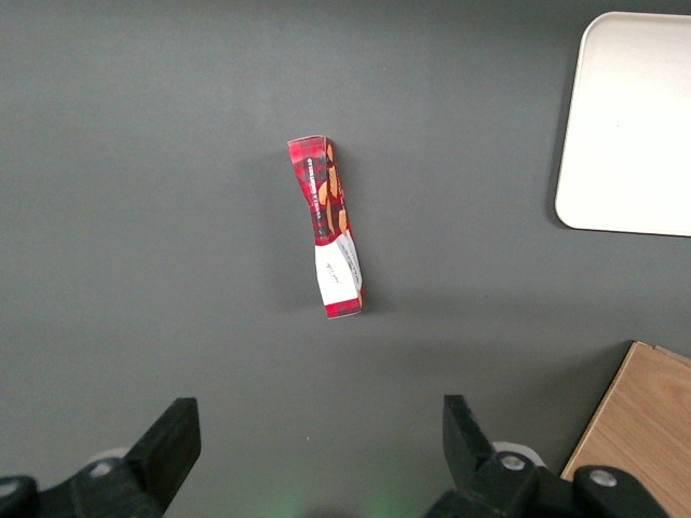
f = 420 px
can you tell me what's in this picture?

a small red plaid and white snack packet lies on a gray surface, with part of a white tray at the upper right, a wooden object at the lower right and black gripper fingers along the bottom.

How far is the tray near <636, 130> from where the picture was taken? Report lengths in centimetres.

Approximately 54.4 centimetres.

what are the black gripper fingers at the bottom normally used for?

they're used for grabbing and holding objects.

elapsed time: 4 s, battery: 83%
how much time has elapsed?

4 seconds have elapsed.

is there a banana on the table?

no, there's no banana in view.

